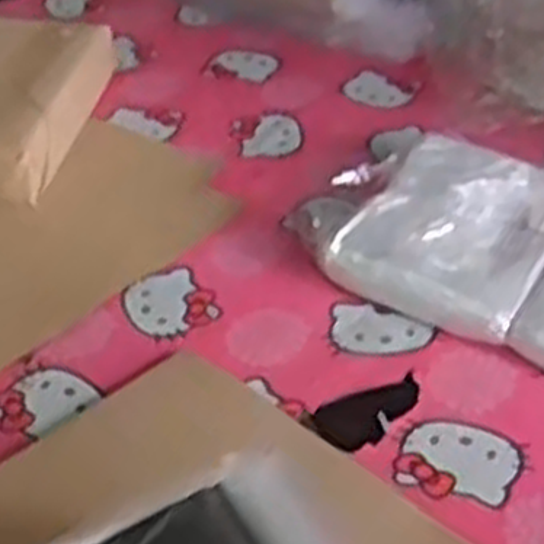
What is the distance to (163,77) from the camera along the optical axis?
1.272m

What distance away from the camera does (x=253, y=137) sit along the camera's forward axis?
1.156 meters

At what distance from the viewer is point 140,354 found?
89.2 centimetres

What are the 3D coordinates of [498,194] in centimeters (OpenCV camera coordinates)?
(19.6, -6.8, 100.9)

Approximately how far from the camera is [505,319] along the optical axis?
0.891 metres

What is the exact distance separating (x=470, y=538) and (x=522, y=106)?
0.609m

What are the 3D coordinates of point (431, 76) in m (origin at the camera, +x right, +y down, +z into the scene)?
(0.170, -0.210, 1.230)

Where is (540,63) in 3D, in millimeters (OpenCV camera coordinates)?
(292, -228, 1261)

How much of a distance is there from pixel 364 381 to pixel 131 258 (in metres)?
0.250

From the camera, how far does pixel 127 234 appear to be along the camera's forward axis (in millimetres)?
1027

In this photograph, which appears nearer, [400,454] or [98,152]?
[400,454]

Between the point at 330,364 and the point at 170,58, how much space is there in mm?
542

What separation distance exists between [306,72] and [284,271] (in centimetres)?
36.4

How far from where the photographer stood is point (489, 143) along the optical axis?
1.161 meters

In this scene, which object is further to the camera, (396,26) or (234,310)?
(396,26)

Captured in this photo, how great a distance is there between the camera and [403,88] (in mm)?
1242

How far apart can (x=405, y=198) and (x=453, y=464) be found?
0.908ft

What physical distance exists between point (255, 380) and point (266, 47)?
56.2 centimetres

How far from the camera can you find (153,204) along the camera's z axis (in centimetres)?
104.8

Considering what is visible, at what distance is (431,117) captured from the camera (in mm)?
1190

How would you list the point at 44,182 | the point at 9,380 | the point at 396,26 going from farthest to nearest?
the point at 396,26 → the point at 44,182 → the point at 9,380

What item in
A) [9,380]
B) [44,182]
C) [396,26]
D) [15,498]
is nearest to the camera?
[15,498]

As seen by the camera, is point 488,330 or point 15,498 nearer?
point 15,498
